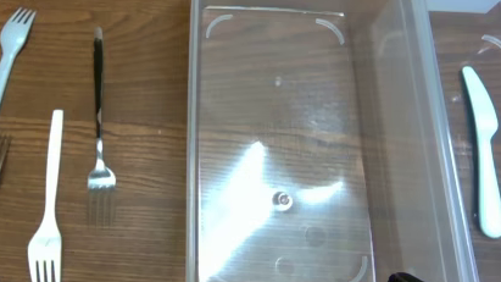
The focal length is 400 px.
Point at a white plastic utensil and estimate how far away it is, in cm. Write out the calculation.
Pixel: (485, 117)
Edge pixels: (477, 74), (496, 237)
Apparent size = √((496 − 477)² + (237 − 74)²) = 164 px
True size ≈ 16.6 cm
Distance = focal length × true size / apparent size = 400 × 16.6 / 164 = 40.5 cm
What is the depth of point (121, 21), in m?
0.411
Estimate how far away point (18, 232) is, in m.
0.342
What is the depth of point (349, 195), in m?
0.369
